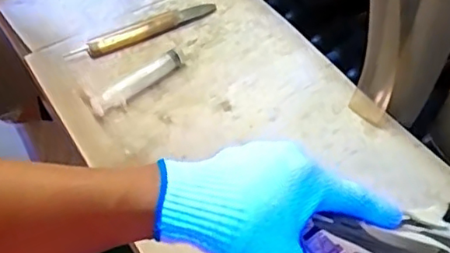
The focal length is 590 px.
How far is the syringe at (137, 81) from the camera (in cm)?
65.6
